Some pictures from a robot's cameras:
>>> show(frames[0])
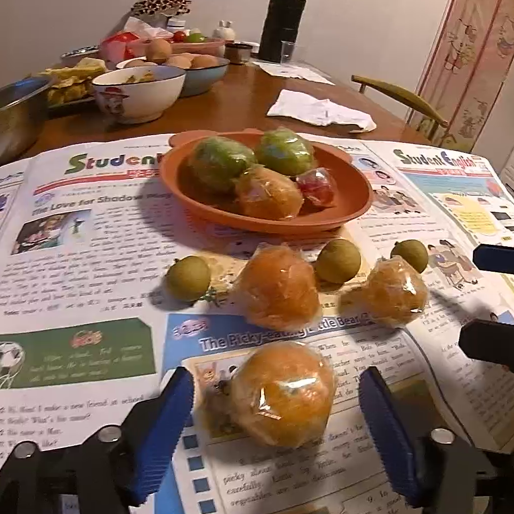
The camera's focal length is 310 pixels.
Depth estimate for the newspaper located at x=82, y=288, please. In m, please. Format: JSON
{"result_m": 0.151}
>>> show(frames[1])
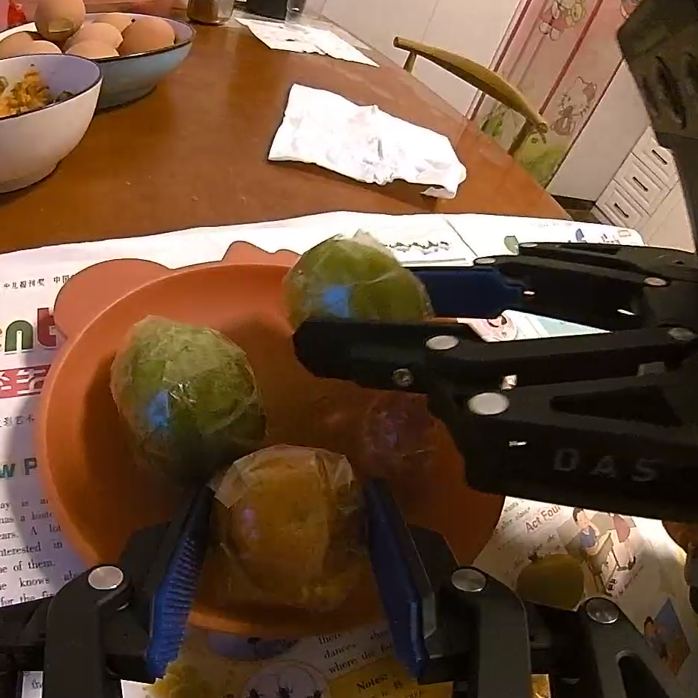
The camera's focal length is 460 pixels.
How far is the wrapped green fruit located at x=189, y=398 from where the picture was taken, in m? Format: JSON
{"result_m": 0.119}
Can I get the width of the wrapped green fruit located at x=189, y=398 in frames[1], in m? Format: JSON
{"result_m": 0.040}
